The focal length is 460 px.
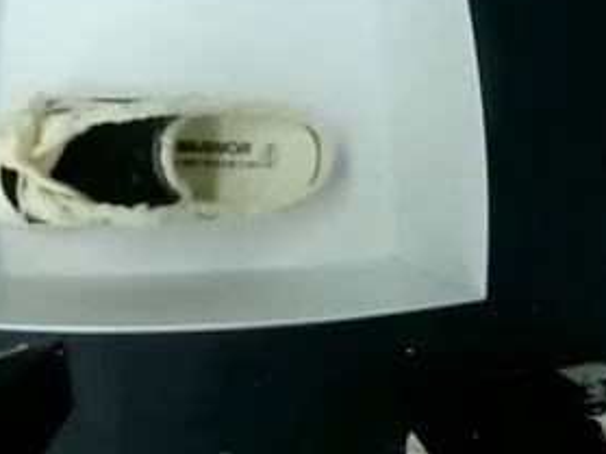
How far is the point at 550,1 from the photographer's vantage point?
374 millimetres

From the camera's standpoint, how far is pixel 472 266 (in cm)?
23.6

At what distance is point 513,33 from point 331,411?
0.37 metres

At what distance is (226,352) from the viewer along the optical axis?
0.35m

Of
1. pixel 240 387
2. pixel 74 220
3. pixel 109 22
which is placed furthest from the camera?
pixel 240 387

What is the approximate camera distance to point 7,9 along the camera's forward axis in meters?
0.29

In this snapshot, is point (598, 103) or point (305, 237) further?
point (598, 103)

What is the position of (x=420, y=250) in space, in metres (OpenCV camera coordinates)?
(0.080, 0.017, 0.308)

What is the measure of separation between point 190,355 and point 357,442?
0.17m

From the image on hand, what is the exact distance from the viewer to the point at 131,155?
259mm

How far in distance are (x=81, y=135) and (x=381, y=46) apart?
23.8cm

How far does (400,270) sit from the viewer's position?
0.31m

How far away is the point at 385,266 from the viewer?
0.33 m

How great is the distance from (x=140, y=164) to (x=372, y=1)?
0.23 m

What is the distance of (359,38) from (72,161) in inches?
9.31

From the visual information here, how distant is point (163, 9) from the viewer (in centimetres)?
31.7

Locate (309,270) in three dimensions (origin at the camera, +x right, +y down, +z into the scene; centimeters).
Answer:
(0.5, 3.2, 34.0)

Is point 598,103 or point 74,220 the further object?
point 598,103

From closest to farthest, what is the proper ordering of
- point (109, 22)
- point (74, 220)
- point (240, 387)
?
1. point (74, 220)
2. point (109, 22)
3. point (240, 387)

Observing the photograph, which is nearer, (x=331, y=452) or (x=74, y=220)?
(x=74, y=220)

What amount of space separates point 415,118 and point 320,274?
126 mm

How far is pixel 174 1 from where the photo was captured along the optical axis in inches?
12.50

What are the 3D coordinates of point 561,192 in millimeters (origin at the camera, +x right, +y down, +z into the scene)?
(249, -28, 389)
